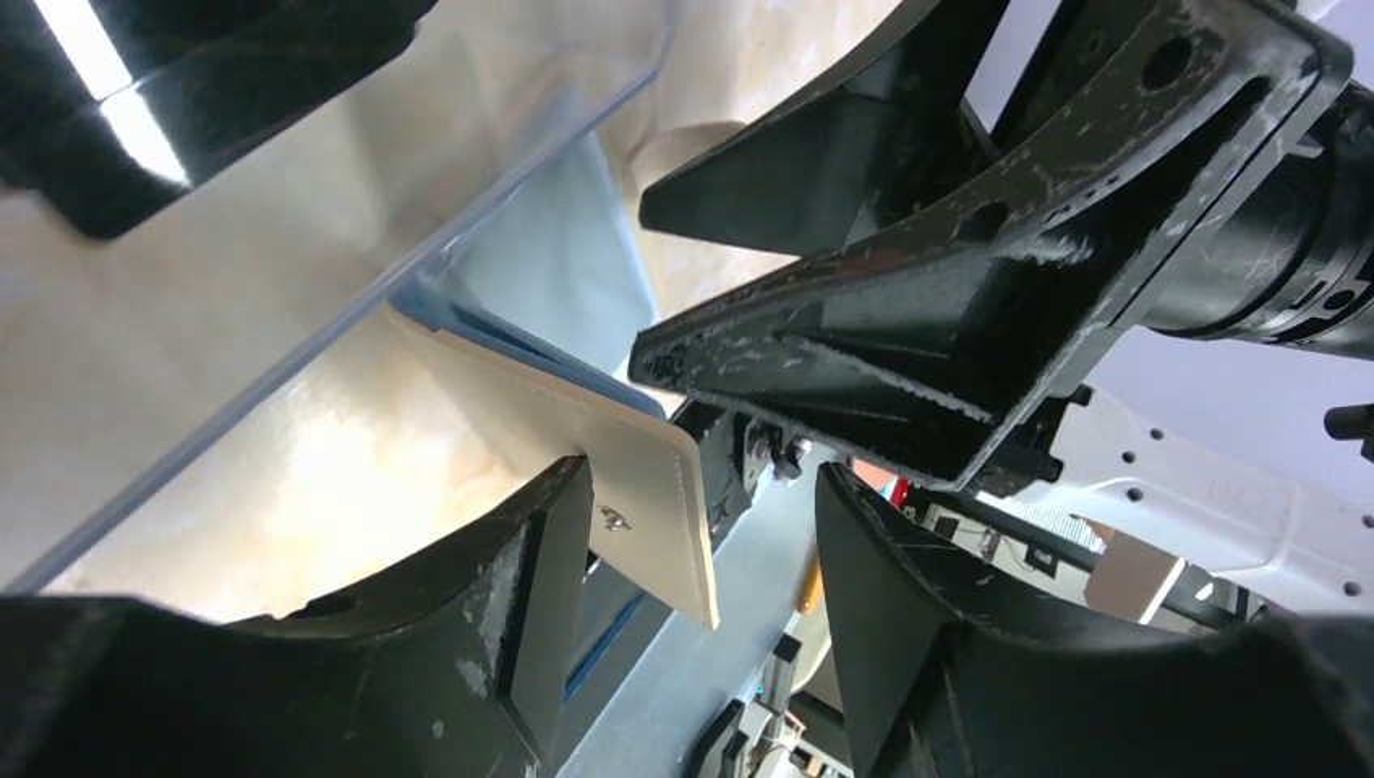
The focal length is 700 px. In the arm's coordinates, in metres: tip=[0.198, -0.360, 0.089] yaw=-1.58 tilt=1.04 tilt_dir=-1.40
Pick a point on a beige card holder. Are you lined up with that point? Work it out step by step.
Beige card holder: at (546, 420)
Where the gripper would land if it went straight down: (445, 364)
Gap right in the image ~ -0.010 m (measured in the arm's xy plane; from this camera angle, the point appears right of the landing spot)
Gap up in the image ~ 0.009 m (measured in the arm's xy plane; from this camera angle, the point appears below the landing spot)
Image right, in the arm's axes = (cos(yaw), sin(yaw)) = (cos(-1.58), sin(-1.58)) = (-0.009, -1.000)
Image up, in the arm's axes = (-sin(yaw), cos(yaw)) = (1.000, -0.009)
Move = gap right * image right + gap up * image up = -0.010 * (-0.009, -1.000) + 0.009 * (1.000, -0.009) = (0.009, 0.010) m
Target = tip + move = (0.198, -0.360) + (0.009, 0.010) = (0.207, -0.350) m
Distance to move = sqrt(0.009**2 + 0.010**2) = 0.013 m
Lined up (within 0.02 m)? 0.013 < 0.02, so yes
